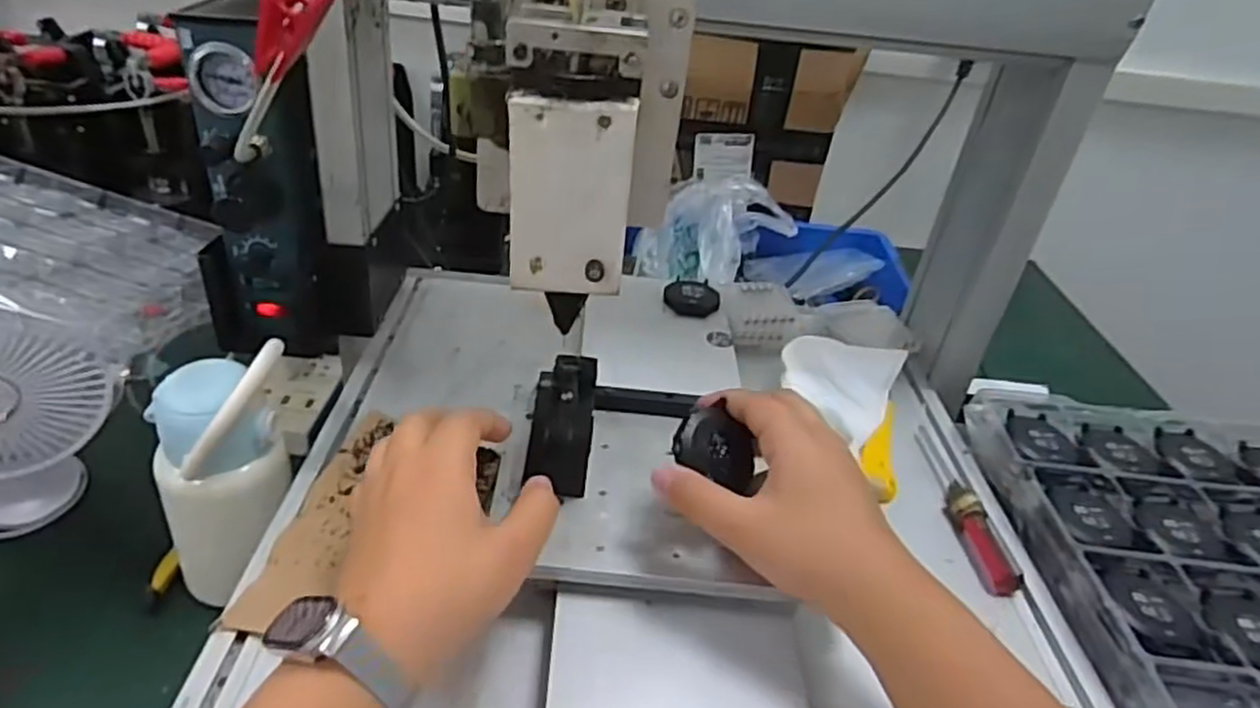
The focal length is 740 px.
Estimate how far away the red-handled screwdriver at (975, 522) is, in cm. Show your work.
Edge pixels: (918, 426), (1010, 597)
Real span parallel to the image plane: about 12.6 cm
Span in the image = sqrt((1010 - 918)^2 + (597 - 426)^2) = 194 px
Distance = focal length * real span / span in the image = 740 * 12.6 / 194 = 48.1 cm
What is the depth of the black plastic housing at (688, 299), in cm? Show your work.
Edge pixels: (662, 299), (720, 299)
Real span parallel to the image plane: about 5.0 cm
Span in the image = 720 - 662 = 58 px
Distance = focal length * real span / span in the image = 740 * 5.0 / 58 = 63.8 cm
